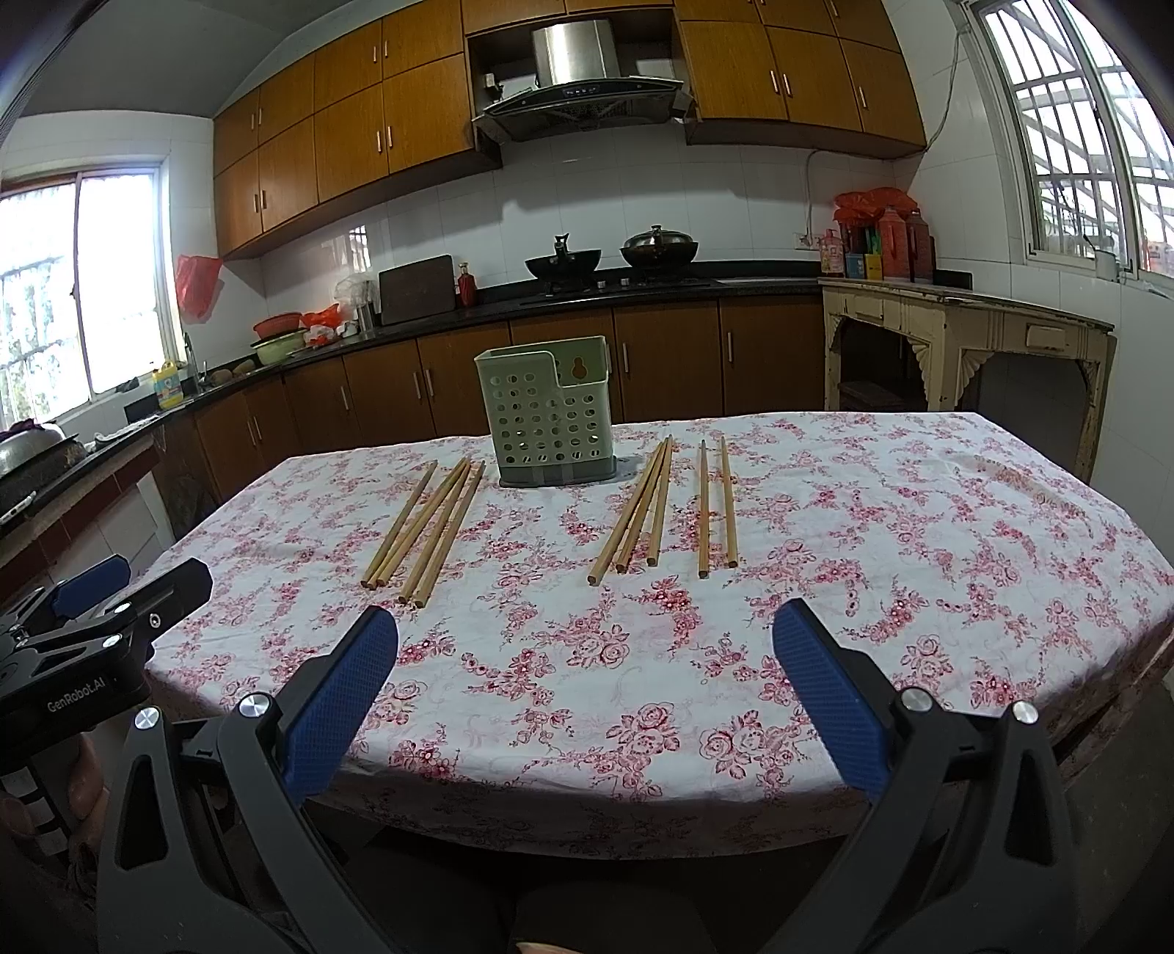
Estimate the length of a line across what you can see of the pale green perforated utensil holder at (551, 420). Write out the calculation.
Real size ≈ 12.9 cm
Edges: (487, 421), (610, 407)
Size in pixels = √((610 - 487)² + (421 - 407)²) = 124 px
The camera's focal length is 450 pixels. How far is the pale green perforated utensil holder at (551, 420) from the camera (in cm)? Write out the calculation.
Depth = focal length · real size / size in pixels = 450 · 12.9 / 124 = 46.8 cm
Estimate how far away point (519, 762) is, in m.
0.20
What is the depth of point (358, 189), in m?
1.56
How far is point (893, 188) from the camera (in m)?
1.50
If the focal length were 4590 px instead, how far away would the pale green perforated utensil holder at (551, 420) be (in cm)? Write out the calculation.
Depth = focal length · real size / size in pixels = 4590 · 12.9 / 124 = 477.5 cm
